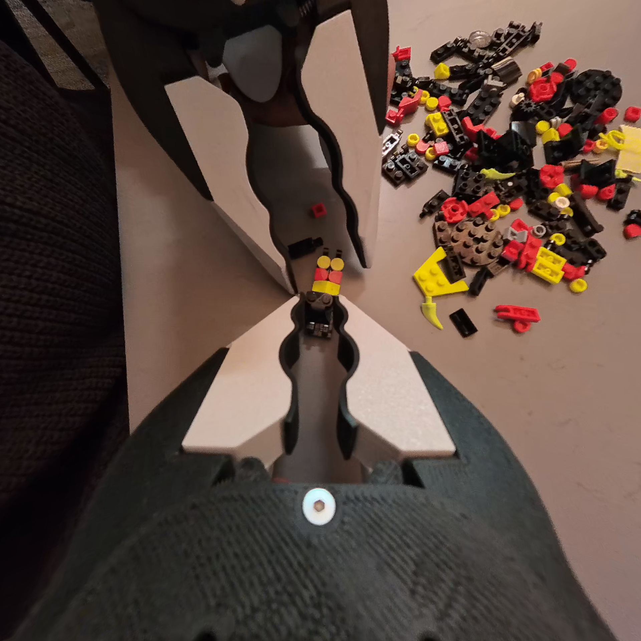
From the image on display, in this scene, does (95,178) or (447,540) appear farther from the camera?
(95,178)

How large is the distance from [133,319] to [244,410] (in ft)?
0.449

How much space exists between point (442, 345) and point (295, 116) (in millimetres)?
153

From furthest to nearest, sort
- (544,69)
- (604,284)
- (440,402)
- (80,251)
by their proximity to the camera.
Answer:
(544,69) > (604,284) > (80,251) > (440,402)

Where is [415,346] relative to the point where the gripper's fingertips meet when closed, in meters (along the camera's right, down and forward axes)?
(0.056, 0.030, 0.008)

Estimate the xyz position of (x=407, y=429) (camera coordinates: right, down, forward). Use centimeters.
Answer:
(2.2, 2.8, 6.8)

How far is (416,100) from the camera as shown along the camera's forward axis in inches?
7.03

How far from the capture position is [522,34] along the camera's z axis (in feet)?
0.615

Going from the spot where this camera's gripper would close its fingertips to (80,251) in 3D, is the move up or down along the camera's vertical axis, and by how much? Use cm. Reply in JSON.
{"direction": "up", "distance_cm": 2.2}

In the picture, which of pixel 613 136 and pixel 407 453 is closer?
pixel 407 453

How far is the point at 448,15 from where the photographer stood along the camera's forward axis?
7.93 inches

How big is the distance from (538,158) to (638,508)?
0.693 ft

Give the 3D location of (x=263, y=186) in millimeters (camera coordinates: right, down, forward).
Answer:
(-38, -90, 182)

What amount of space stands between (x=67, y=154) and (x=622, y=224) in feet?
1.082

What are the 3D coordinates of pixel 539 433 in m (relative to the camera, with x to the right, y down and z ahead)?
(0.121, 0.063, 0.149)

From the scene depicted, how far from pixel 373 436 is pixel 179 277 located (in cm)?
15.7

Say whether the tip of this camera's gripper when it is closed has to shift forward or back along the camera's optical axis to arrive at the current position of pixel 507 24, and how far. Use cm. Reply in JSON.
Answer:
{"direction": "forward", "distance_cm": 4.6}

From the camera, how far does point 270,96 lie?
0.425 feet

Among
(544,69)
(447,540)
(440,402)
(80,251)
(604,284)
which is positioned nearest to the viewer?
(447,540)

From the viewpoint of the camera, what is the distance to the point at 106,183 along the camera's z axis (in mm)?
176

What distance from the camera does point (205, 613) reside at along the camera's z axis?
0.038 metres

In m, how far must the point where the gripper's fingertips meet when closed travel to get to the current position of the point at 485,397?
0.111

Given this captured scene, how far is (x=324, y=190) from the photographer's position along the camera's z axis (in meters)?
0.180

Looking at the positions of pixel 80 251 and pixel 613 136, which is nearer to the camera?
pixel 80 251

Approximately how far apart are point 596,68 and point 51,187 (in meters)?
0.351

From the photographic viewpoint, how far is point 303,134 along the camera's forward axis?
0.615 feet

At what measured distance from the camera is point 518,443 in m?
0.149
